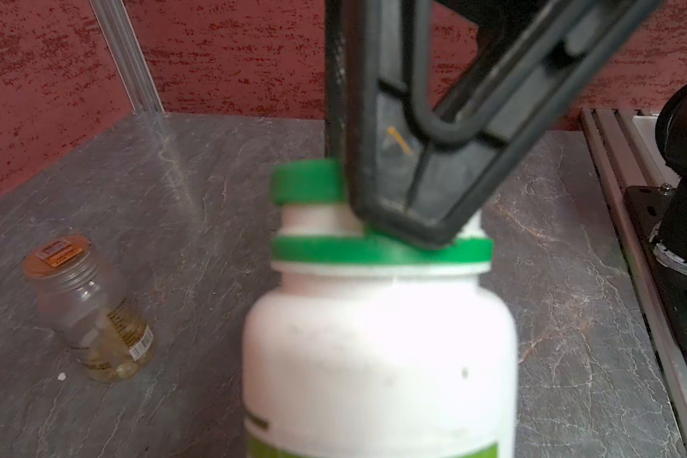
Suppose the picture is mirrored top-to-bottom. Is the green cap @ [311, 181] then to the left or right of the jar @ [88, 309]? right
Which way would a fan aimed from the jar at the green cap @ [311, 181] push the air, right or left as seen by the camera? right
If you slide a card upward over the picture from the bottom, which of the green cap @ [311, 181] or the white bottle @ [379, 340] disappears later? the green cap
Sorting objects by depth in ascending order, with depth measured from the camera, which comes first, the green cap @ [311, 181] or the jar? the green cap
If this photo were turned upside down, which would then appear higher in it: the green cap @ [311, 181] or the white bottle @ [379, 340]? the white bottle
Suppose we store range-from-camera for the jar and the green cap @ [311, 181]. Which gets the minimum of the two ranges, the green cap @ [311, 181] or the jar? the green cap
